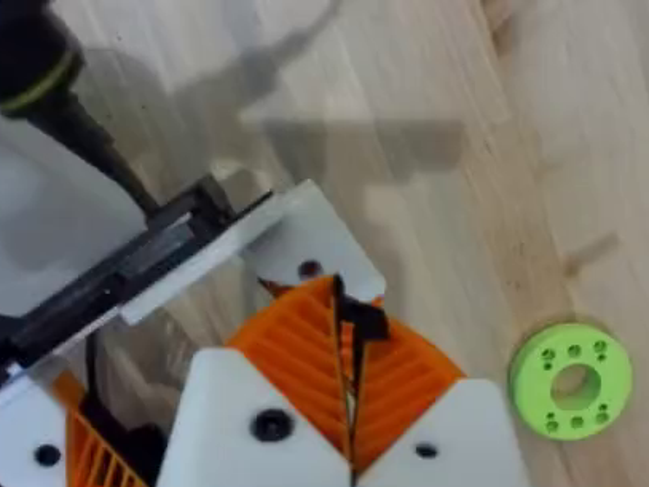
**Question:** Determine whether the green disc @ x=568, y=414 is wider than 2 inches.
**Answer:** Yes

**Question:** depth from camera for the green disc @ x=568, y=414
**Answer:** Approximately 17 inches.

